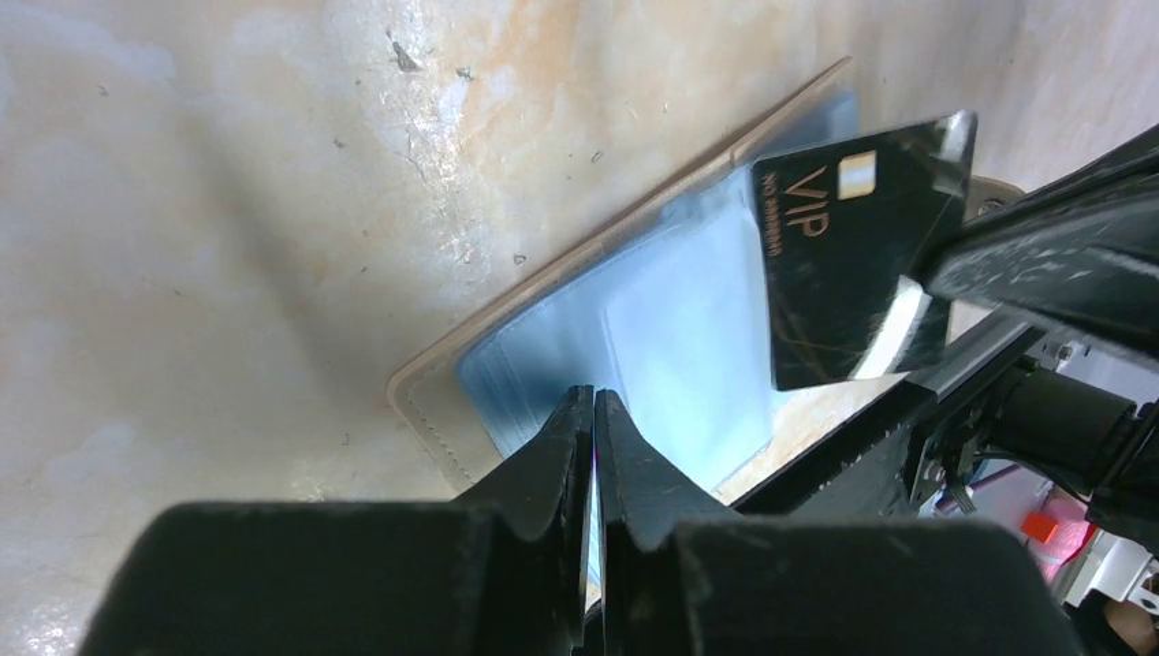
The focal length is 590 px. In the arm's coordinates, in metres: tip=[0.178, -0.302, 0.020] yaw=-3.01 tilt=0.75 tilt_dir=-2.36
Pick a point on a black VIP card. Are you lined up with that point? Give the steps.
Black VIP card: at (858, 197)
Where the gripper would land if lowered vertically: (570, 390)
Error right in the picture ≈ 0.073 m
Error up in the picture ≈ 0.047 m
Picture right, in the arm's axes = (cos(yaw), sin(yaw)) = (cos(-3.01), sin(-3.01)) = (-0.991, -0.131)
Picture up, in the arm's axes = (-sin(yaw), cos(yaw)) = (0.131, -0.991)
Move = error right × picture right + error up × picture up = 0.073 × (-0.991, -0.131) + 0.047 × (0.131, -0.991) = (-0.066, -0.056) m
Target = tip + move = (0.178, -0.302) + (-0.066, -0.056) = (0.112, -0.358) m
Distance to move = √((-0.066)² + (-0.056)²) = 0.087 m
Lined up (within 0.02 m)? 0.087 ≥ 0.02, so no
